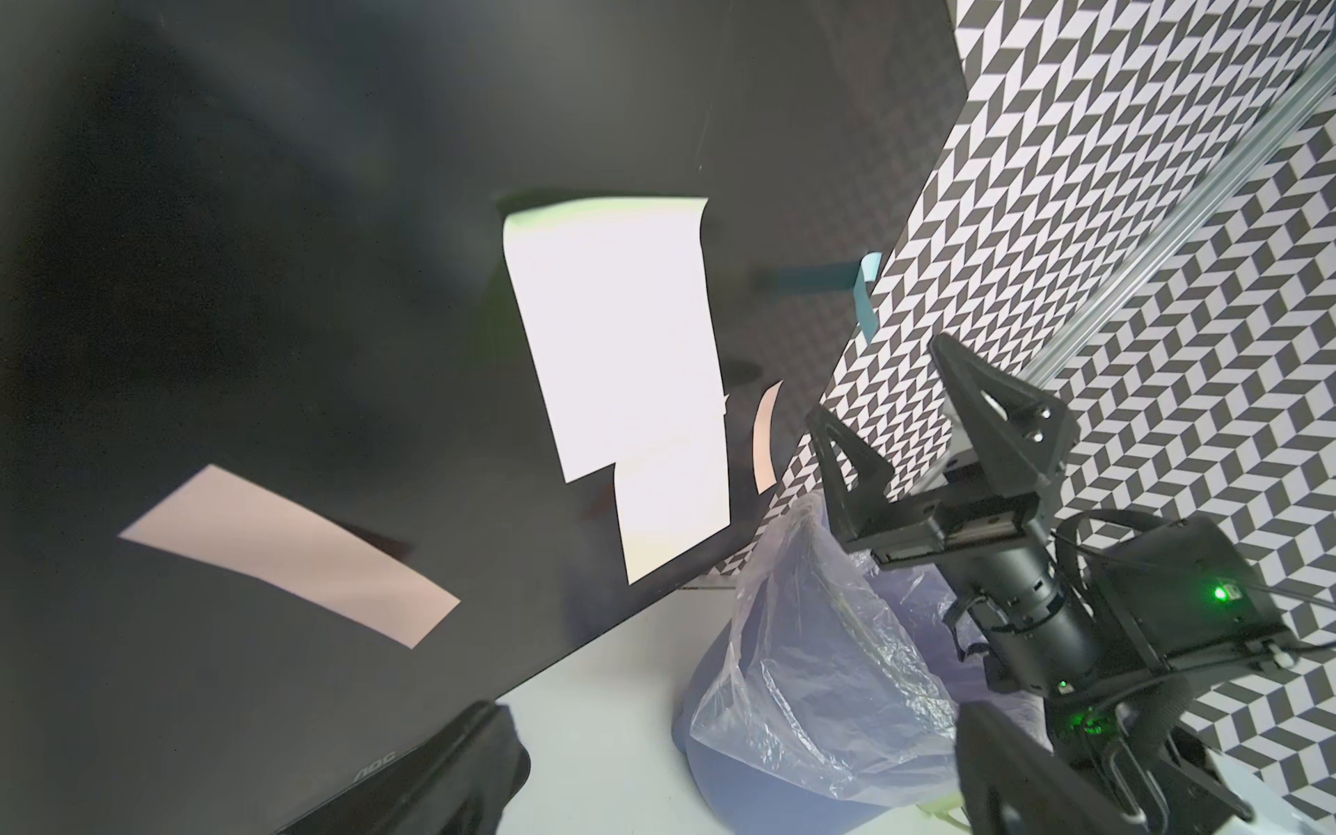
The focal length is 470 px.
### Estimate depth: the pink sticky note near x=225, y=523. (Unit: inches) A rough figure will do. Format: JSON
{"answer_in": 4}

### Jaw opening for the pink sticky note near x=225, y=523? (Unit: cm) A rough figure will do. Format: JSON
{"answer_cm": 2}

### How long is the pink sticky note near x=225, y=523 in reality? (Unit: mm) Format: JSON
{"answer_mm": 92}

